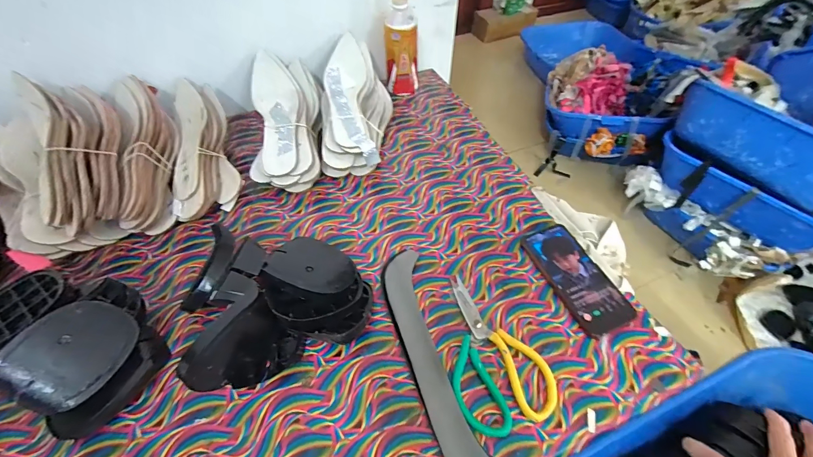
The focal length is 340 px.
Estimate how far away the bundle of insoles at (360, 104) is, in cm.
64.0
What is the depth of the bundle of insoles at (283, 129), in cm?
61.7
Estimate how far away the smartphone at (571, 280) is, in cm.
47.6
